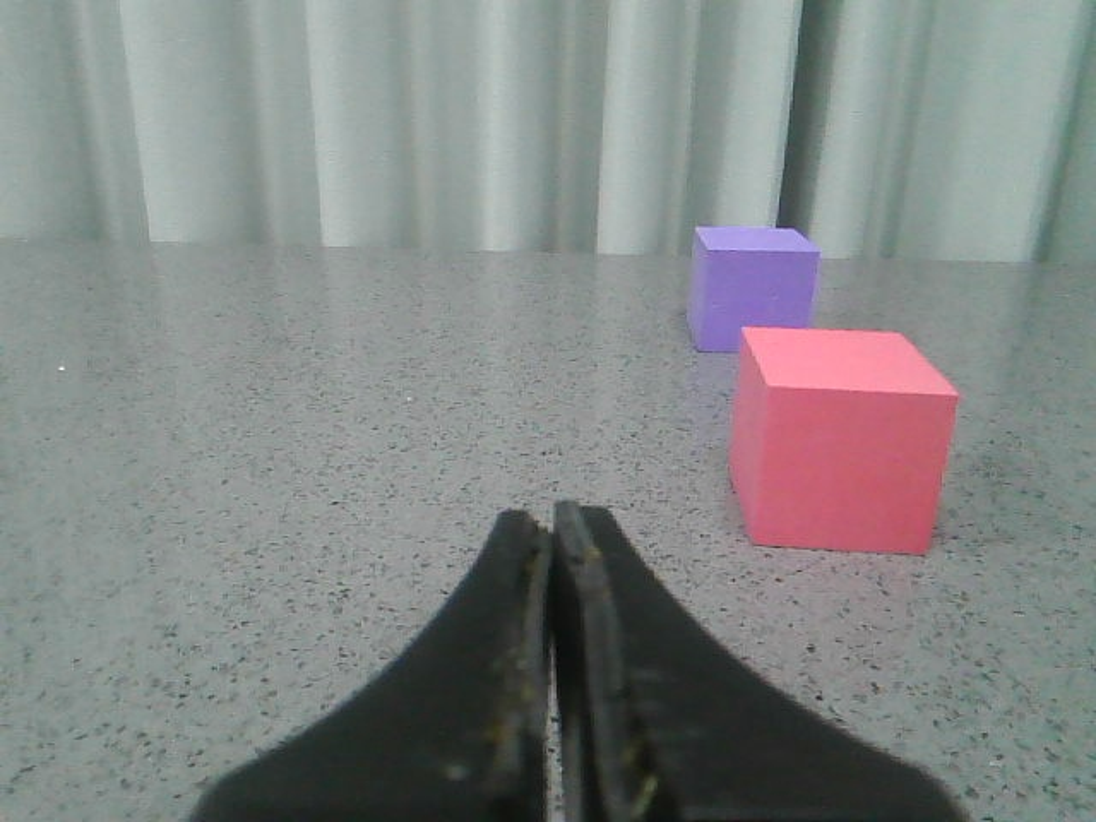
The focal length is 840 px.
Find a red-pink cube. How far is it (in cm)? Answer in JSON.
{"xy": [843, 418], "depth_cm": 27.1}
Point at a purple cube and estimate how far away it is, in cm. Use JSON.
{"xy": [756, 274], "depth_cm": 45.3}
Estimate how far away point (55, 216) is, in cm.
70.4
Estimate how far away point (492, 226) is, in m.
0.686
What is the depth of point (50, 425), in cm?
37.2
